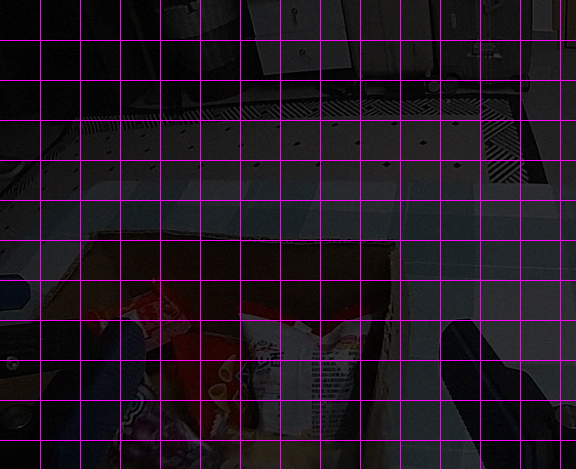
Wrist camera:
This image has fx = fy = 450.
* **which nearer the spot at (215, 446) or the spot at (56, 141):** the spot at (215, 446)
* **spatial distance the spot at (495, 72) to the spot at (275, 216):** 1.30 m
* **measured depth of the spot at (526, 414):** 0.08 m
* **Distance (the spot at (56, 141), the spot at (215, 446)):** 2.06 m
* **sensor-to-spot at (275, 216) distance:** 0.42 m
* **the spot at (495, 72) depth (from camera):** 1.36 m
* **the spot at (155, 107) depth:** 1.89 m
